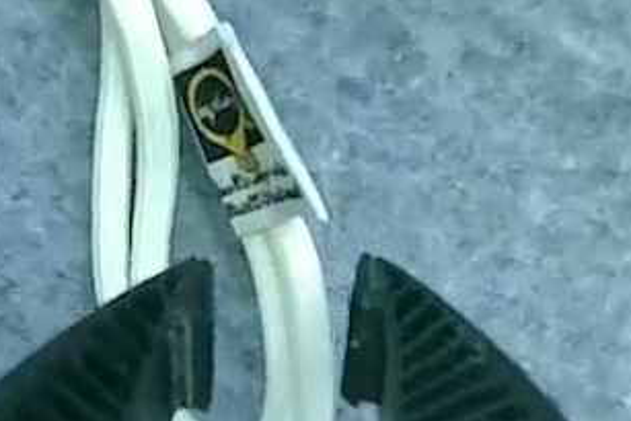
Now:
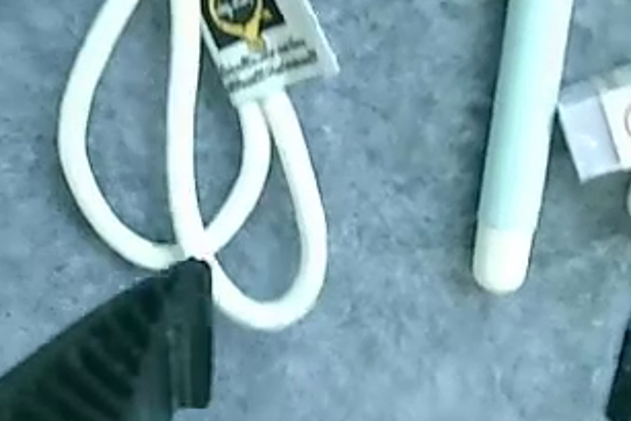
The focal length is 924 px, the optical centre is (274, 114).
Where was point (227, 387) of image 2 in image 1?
out of view
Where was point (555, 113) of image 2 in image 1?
out of view
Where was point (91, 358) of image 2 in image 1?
on the gripper
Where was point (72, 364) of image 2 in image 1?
on the gripper
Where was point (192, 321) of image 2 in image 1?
on the gripper
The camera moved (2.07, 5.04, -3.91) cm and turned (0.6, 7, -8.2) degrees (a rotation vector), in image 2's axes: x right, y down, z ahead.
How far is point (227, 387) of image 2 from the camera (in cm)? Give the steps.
Match in image 1: out of view, so can't triangulate
Depth by eye ≈ 20.4 cm
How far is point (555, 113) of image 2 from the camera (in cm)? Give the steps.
Match in image 1: out of view, so can't triangulate
Depth by eye ≈ 18.5 cm
